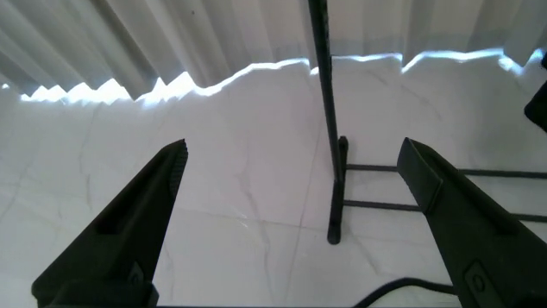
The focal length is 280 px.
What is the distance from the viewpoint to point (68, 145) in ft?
4.32

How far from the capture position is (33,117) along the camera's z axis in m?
1.48

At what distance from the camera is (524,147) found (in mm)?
874

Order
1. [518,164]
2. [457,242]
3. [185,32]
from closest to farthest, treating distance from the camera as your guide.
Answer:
[457,242], [518,164], [185,32]

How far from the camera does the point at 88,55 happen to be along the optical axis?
1277mm

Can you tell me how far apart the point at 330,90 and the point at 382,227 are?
1.689 feet

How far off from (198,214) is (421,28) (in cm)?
103.6

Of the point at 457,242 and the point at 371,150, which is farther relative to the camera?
the point at 371,150

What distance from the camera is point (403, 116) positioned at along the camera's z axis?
1034 mm

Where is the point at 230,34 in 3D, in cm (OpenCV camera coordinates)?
(-18.2, -50.8, 117.8)

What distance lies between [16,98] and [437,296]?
7.387 feet

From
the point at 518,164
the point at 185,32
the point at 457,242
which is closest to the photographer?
the point at 457,242

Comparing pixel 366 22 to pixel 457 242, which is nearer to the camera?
pixel 457 242

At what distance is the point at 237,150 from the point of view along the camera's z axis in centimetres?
109.1

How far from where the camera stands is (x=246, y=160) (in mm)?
1059

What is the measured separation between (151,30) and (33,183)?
33.96 inches

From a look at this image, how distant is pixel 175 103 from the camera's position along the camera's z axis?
1304 mm

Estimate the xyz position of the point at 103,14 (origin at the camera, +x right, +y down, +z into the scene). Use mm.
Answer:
(-663, -547, 1073)

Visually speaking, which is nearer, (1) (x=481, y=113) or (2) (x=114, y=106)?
(1) (x=481, y=113)

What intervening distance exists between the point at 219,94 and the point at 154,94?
0.36 metres

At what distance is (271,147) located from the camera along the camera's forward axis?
1.06 m

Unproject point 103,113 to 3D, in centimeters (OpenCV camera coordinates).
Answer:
(-85.5, -20.4, 137.9)

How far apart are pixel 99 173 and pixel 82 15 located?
634 mm
